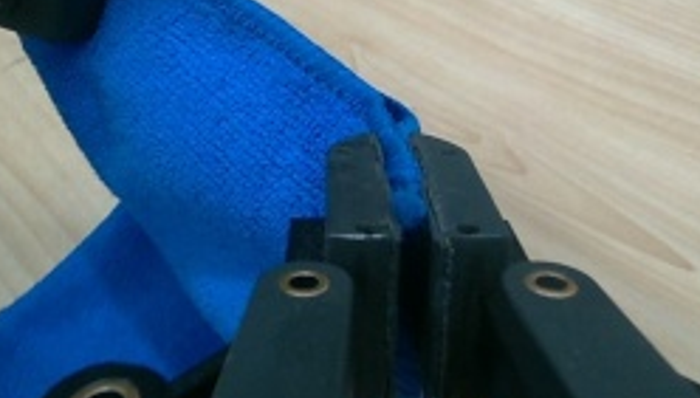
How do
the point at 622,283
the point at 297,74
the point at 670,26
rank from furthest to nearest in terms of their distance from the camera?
1. the point at 670,26
2. the point at 622,283
3. the point at 297,74

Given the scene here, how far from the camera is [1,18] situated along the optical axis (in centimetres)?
13.6

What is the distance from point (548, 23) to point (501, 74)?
50mm

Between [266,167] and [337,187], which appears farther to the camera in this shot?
[266,167]

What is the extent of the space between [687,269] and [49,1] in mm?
229

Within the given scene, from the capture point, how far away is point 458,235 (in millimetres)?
76

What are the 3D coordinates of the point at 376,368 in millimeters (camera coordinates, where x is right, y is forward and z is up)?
(3, 80, -21)

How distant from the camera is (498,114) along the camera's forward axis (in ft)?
0.94

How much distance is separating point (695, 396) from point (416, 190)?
0.156 ft

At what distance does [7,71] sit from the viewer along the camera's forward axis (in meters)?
0.32

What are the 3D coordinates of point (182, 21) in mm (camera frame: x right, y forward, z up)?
(-35, 126, 38)

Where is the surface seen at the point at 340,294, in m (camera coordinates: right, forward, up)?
(-0.001, 0.069, -0.010)

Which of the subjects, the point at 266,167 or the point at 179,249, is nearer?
the point at 266,167

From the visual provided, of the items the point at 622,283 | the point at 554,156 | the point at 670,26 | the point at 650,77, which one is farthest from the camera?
the point at 670,26

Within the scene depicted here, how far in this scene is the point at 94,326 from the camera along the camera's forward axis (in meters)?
0.22

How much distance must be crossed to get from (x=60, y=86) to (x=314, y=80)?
78 millimetres

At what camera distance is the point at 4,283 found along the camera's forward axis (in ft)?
0.80

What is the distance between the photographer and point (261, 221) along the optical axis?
0.11 m

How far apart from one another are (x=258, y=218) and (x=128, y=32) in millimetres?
62

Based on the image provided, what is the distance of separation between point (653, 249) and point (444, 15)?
166 millimetres

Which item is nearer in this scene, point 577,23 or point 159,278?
point 159,278

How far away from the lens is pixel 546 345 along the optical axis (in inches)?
2.40

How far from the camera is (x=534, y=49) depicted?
0.31m
